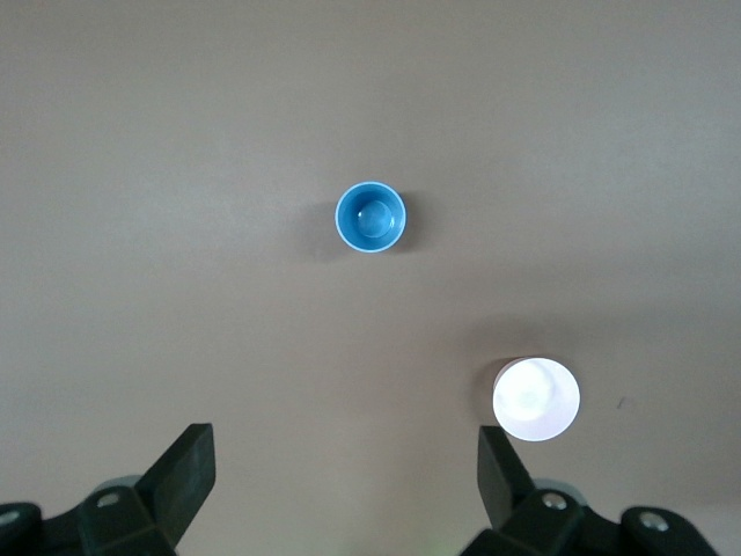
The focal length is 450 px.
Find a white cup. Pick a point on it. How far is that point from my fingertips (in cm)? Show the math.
Where the fingertips would meet: pixel (345, 452), depth ≈ 16.4 cm
White cup: pixel (536, 400), depth ≈ 65.4 cm
Forward = object depth - fingertip depth = 65.4 - 16.4 = 49.0 cm
Right of the fingertips ≈ 24.8 cm
Down from the fingertips ≈ 10.9 cm
Distance = √(forward² + right² + down²) = √(49.0² + 24.8² + 10.9²) = 56.0 cm
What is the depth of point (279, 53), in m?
0.608
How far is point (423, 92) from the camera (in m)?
0.610
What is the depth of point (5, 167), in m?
0.637
